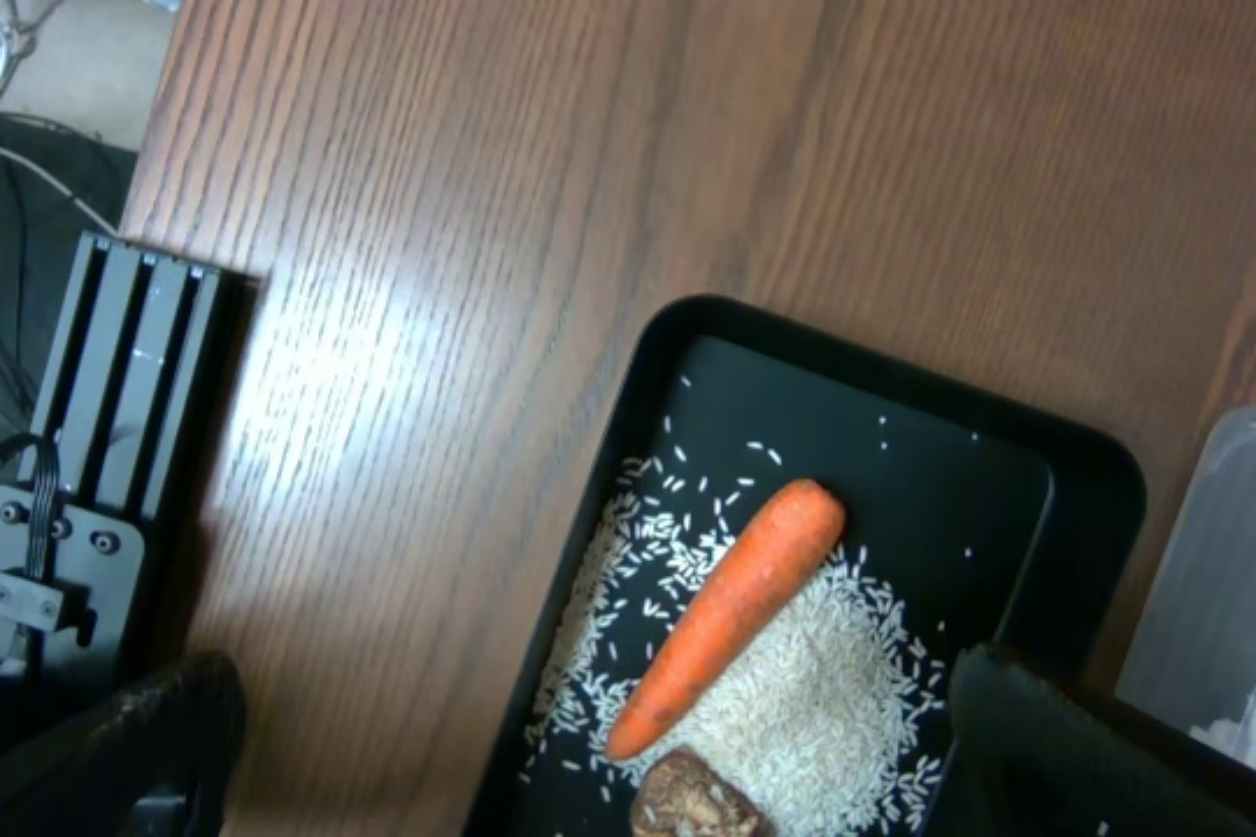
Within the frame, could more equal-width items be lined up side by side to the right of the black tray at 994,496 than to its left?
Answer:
No
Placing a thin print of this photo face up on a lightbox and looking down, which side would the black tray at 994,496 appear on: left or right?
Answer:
Right
